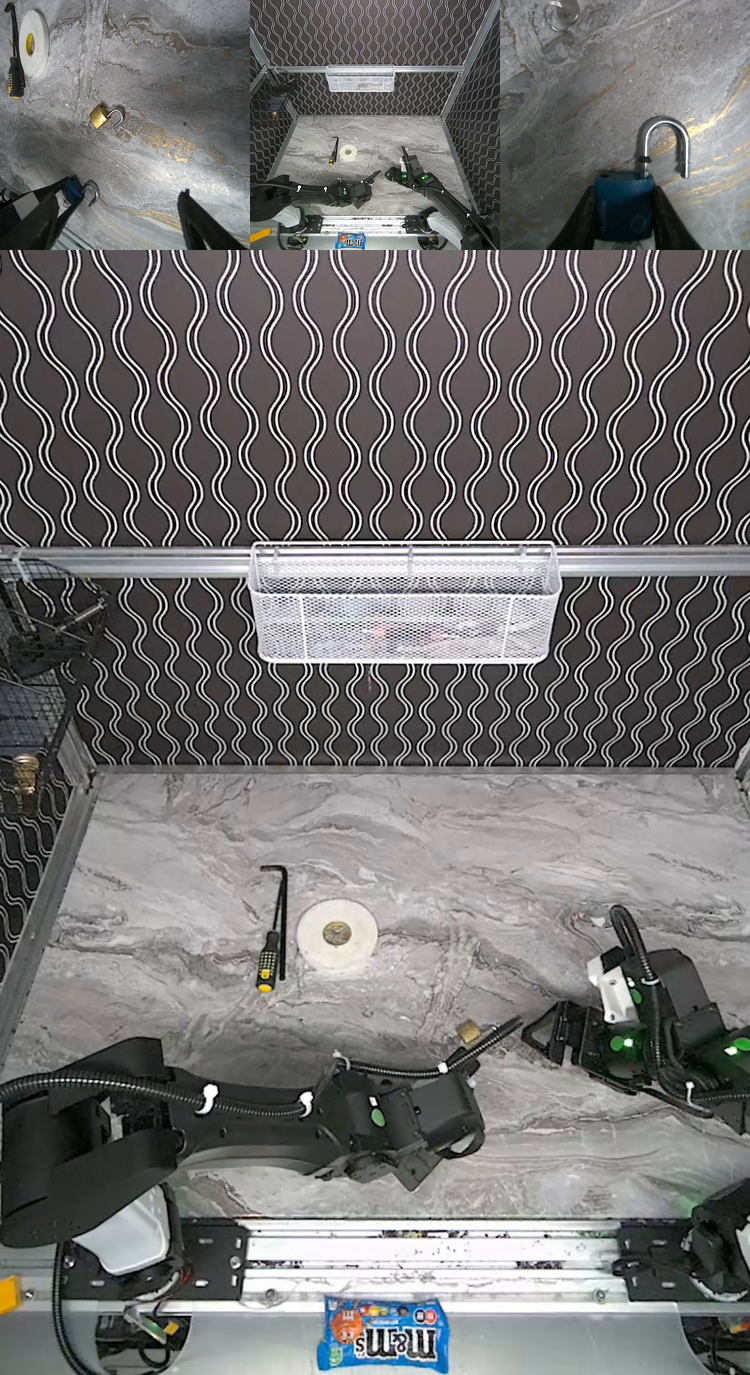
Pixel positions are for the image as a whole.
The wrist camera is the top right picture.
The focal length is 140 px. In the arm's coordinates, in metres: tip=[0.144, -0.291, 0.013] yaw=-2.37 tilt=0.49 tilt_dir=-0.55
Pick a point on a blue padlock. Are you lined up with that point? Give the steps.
Blue padlock: at (623, 208)
Where the gripper would land: (624, 197)
Gap right in the picture ≈ 0.001 m
Gap up in the picture ≈ 0.004 m
Picture right, in the arm's axes = (cos(yaw), sin(yaw)) = (cos(-2.37), sin(-2.37)) = (-0.717, -0.697)
Picture up, in the arm's axes = (-sin(yaw), cos(yaw)) = (0.697, -0.717)
Move = gap right × picture right + gap up × picture up = 0.001 × (-0.717, -0.697) + 0.004 × (0.697, -0.717) = (0.002, -0.004) m
New position = tip + move = (0.144, -0.291) + (0.002, -0.004) = (0.146, -0.295) m
Distance to move = √(0.002² + (-0.004)²) = 0.004 m
Lined up (within 0.02 m)? 0.004 < 0.02, so yes
